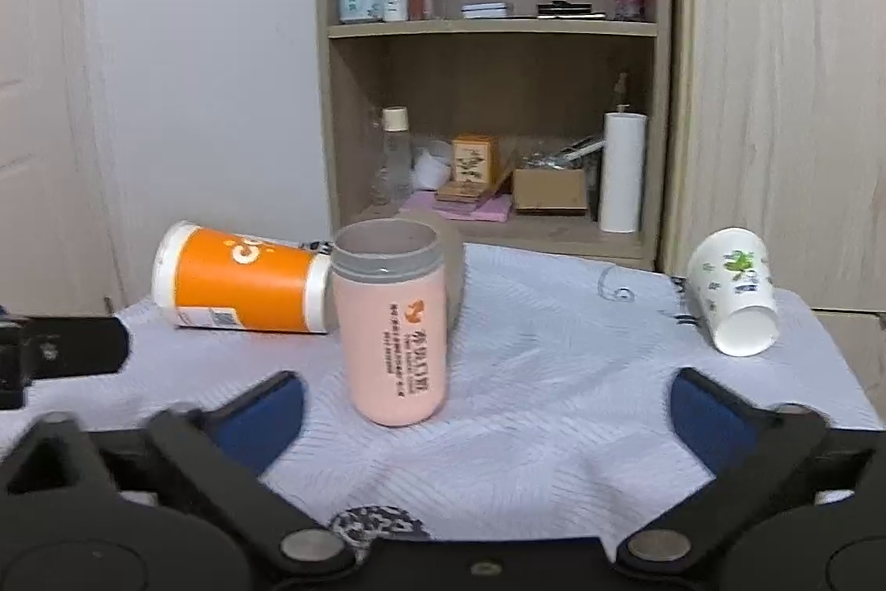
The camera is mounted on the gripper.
How wide does the pink tumbler measure (millimetres)? Number only.
58
From this vantage point, how far off is the orange paper cup seen at (212,280) (millimetres)? Number only.
403
distance from camera to the small white printed paper cup seen at (728,269) (millimetres)? Number only.
413
How long is the pink tumbler from one end to the other (millimetres)? Number only.
122
